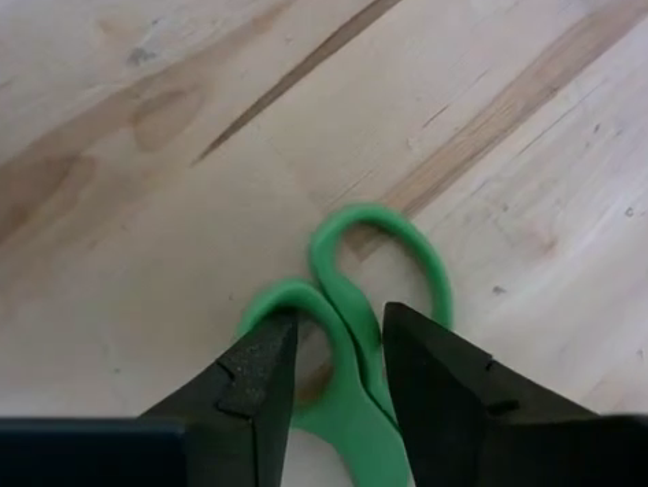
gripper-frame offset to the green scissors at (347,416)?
0.3 centimeters right, then 2.6 centimeters down, then 0.3 centimeters back

